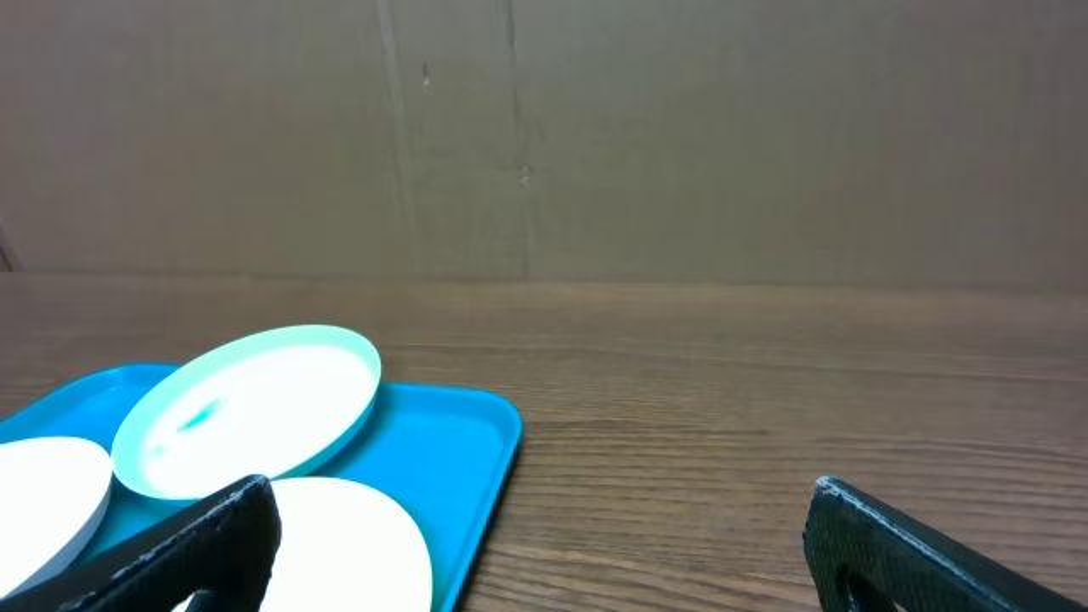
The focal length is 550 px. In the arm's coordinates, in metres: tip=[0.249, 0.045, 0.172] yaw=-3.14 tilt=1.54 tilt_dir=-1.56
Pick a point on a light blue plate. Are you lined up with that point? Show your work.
Light blue plate: at (247, 417)
Where the gripper would land, going straight down: below the image
Error right in the image ≈ -0.245 m
Error up in the image ≈ 0.273 m
Image right, in the arm's axes = (cos(yaw), sin(yaw)) = (cos(-3.14), sin(-3.14)) = (-1.000, -0.002)
Image up, in the arm's axes = (-sin(yaw), cos(yaw)) = (0.002, -1.000)
Move = error right × image right + error up × image up = -0.245 × (-1.000, -0.002) + 0.273 × (0.002, -1.000) = (0.246, -0.273) m
Target = tip + move = (0.249, 0.045) + (0.246, -0.273) = (0.495, -0.228) m
Length of the move = √(0.246² + (-0.273)²) = 0.367 m
Lined up (within 0.02 m)? 0.367 ≥ 0.02, so no
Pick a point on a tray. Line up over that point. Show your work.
Tray: at (459, 444)
Where the gripper would land, going straight down: below the image
Error right in the image ≈ -0.072 m
Error up in the image ≈ 0.235 m
Image right, in the arm's axes = (cos(yaw), sin(yaw)) = (cos(-3.14), sin(-3.14)) = (-1.000, -0.002)
Image up, in the arm's axes = (-sin(yaw), cos(yaw)) = (0.002, -1.000)
Move = error right × image right + error up × image up = -0.072 × (-1.000, -0.002) + 0.235 × (0.002, -1.000) = (0.072, -0.235) m
Target = tip + move = (0.249, 0.045) + (0.072, -0.235) = (0.321, -0.190) m
Length of the move = √(0.072² + (-0.235)²) = 0.246 m
Lined up before moving (within 0.02 m)? 0.246 ≥ 0.02, so no
